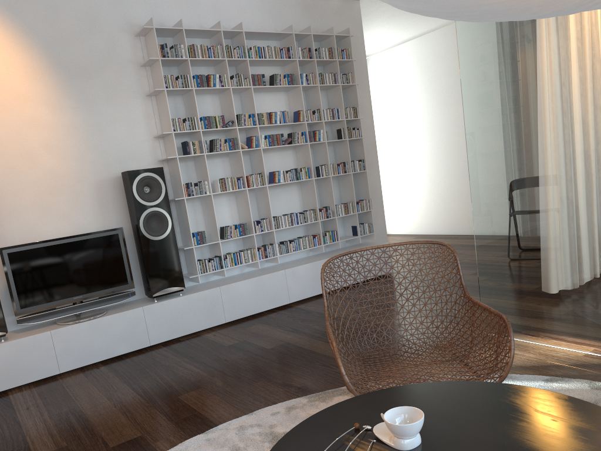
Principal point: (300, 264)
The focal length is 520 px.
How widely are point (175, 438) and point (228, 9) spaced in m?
3.68

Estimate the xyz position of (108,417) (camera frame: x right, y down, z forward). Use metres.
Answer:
(-1.02, 0.81, 2.76)

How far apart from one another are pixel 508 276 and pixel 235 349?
6.05 ft

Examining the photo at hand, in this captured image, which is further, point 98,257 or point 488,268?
point 98,257

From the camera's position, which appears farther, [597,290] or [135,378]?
[135,378]

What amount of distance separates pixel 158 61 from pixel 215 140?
2.38 ft

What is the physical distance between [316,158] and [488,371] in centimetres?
339

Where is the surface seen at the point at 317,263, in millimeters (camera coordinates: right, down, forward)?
(159, -11, 4770)

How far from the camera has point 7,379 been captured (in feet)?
11.1

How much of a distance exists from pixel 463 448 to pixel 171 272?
3.21 m

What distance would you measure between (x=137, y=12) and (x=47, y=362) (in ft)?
8.97

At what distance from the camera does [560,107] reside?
253 centimetres

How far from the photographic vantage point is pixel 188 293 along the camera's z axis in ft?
13.5

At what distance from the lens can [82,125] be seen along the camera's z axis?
390 centimetres

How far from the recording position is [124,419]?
8.88 feet

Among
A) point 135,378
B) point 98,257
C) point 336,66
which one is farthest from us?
point 336,66

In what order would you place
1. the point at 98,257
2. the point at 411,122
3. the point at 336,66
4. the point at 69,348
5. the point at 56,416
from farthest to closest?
the point at 411,122, the point at 336,66, the point at 98,257, the point at 69,348, the point at 56,416

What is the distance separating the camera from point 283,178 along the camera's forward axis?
4.70 m

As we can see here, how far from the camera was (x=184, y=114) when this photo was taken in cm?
434

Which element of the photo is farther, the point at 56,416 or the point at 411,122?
the point at 411,122

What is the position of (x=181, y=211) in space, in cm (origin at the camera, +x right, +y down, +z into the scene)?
(-98, -44, 426)

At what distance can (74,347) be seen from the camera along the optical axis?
11.9 ft

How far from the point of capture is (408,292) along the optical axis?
176 inches
